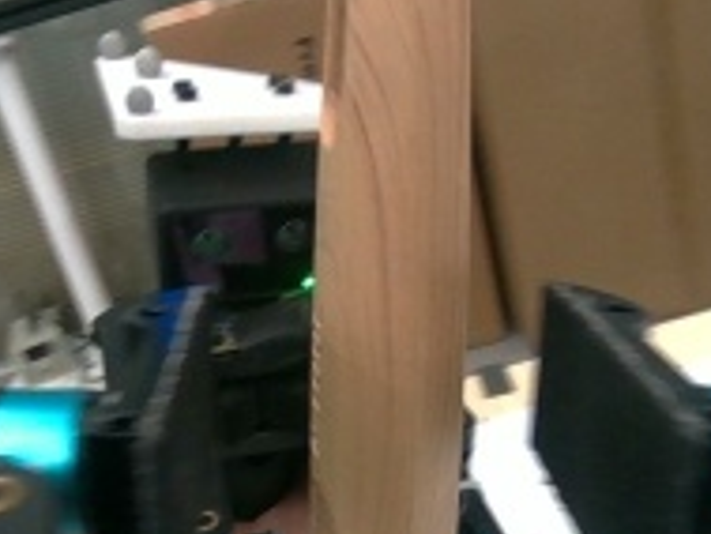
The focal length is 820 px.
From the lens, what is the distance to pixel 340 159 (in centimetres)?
8.7

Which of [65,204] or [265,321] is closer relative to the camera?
[265,321]

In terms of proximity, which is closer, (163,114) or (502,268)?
(163,114)

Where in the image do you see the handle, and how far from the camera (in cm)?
(396,246), 8.6 cm

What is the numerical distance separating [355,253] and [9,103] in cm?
207.3

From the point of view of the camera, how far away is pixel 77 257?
2108 mm

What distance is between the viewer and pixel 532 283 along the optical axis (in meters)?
1.946

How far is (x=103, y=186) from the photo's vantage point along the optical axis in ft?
7.965

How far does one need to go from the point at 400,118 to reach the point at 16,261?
263.1cm

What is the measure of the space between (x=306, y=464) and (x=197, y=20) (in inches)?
67.69

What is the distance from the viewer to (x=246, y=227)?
18.9cm

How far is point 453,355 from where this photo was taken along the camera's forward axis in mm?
88

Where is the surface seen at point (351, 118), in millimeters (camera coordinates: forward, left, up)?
(86, 1, 15)

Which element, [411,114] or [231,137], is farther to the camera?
[231,137]

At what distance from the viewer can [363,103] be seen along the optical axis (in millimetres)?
85

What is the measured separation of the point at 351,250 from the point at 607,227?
1919 millimetres

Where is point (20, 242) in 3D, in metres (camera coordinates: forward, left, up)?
(2.473, 1.041, 0.077)

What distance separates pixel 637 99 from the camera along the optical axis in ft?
6.052
